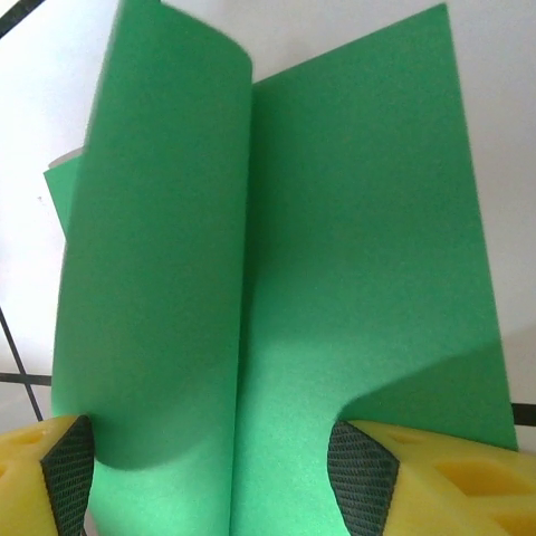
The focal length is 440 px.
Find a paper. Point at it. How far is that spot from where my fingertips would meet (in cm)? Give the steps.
Where the fingertips would meet: pixel (219, 435), depth ≈ 9.3 cm
Paper: pixel (355, 279), depth ≈ 7.6 cm
Ahead = object depth - fingertip depth = 7.6 - 9.3 = -1.7 cm
Right of the fingertips ≈ 2.3 cm
Down from the fingertips ≈ -3.3 cm
Straight-line distance = √(ahead² + right² + down²) = √((-1.7)² + 2.3² + (-3.3)²) = 4.4 cm
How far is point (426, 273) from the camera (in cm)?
6.9
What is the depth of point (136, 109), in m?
0.074
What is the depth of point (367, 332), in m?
0.078
